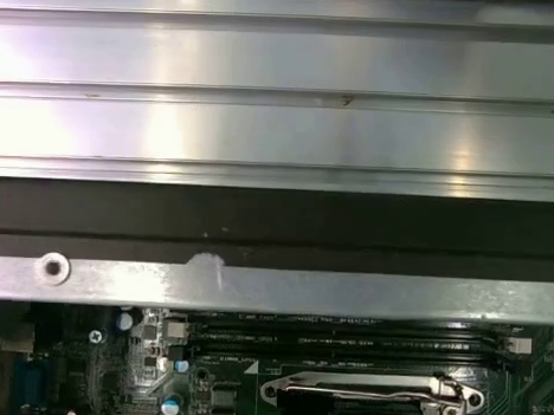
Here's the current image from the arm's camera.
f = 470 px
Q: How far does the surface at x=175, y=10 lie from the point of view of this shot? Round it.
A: 26 centimeters
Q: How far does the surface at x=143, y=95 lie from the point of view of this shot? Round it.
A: 26 centimeters
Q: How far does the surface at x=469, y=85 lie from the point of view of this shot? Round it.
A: 26 centimeters
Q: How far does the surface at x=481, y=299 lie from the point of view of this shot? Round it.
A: 7 centimeters
